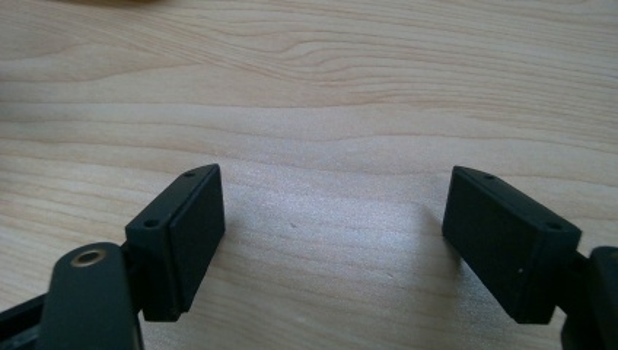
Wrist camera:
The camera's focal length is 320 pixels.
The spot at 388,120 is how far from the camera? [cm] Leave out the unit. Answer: 12.3
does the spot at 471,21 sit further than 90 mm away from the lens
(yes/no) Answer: Yes
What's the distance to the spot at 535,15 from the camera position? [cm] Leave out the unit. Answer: 15.4
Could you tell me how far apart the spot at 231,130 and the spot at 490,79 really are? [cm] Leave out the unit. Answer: 11.0
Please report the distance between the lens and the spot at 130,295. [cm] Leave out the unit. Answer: 4.9
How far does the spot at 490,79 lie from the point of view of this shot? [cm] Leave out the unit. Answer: 13.4
